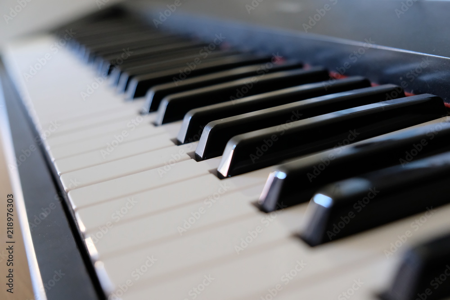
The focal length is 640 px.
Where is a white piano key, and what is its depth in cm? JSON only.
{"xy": [197, 244], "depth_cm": 14.1}
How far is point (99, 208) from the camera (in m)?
0.16
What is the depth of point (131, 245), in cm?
14.3
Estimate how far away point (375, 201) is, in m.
0.14
